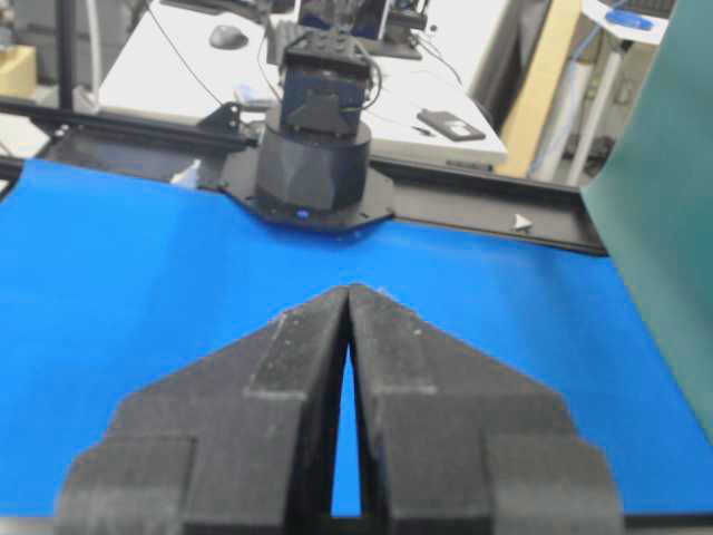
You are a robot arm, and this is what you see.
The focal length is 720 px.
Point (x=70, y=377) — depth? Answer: 18 in
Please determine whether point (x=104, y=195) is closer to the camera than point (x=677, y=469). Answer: nope
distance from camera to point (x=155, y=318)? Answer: 20 in
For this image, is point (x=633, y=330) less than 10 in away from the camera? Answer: nope
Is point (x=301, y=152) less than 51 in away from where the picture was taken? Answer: yep
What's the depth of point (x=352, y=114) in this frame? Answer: 24 in
